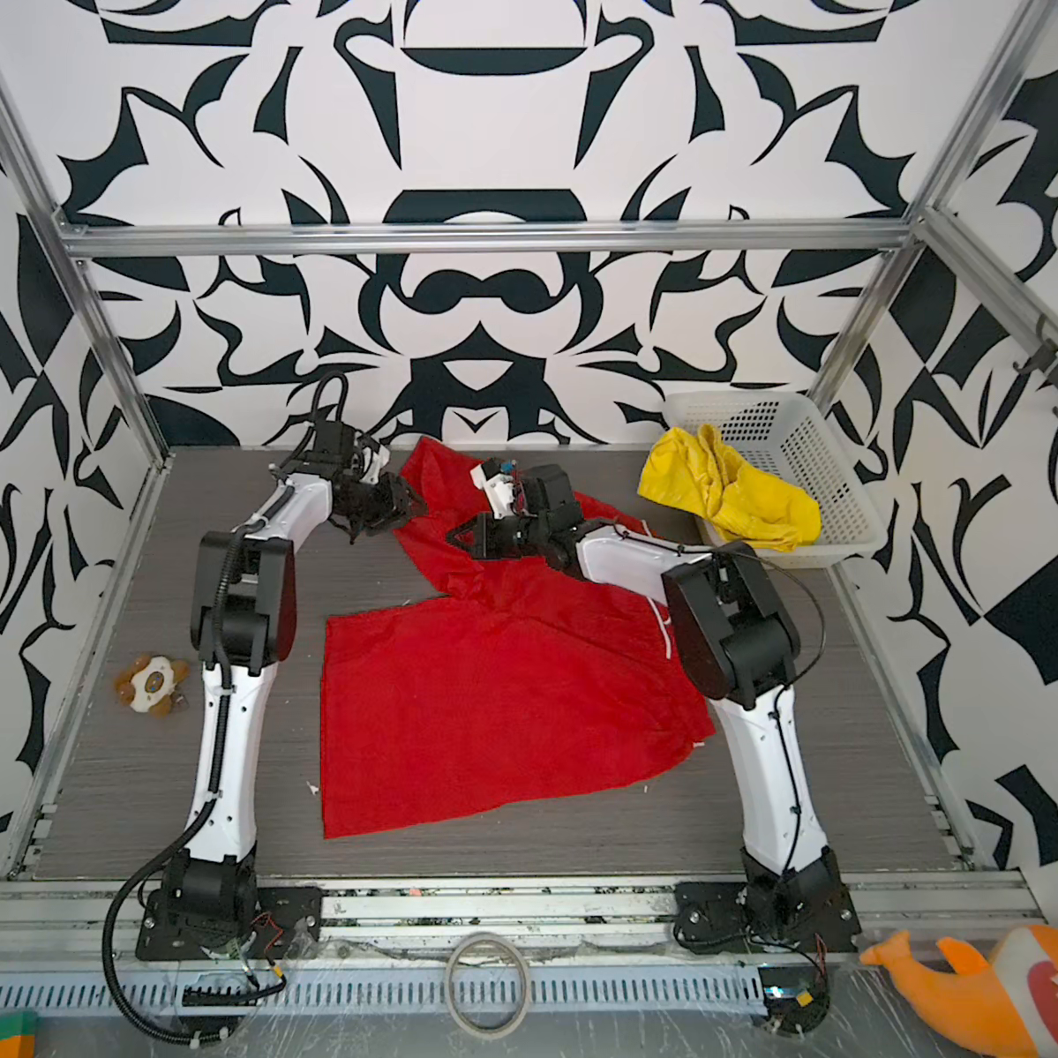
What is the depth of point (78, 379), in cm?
104.1
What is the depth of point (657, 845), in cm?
81.7
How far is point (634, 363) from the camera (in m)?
1.163
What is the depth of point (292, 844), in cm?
81.4
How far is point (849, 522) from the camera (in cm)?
105.5
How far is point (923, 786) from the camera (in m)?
0.879
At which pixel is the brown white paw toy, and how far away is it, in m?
(153, 683), 0.911 m
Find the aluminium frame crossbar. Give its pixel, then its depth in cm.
(909, 231), 94.4 cm
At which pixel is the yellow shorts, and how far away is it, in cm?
(691, 468), 104.0 cm
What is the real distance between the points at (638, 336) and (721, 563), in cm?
58.4
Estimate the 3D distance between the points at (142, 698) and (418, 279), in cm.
72.3
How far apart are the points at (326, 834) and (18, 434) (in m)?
0.658
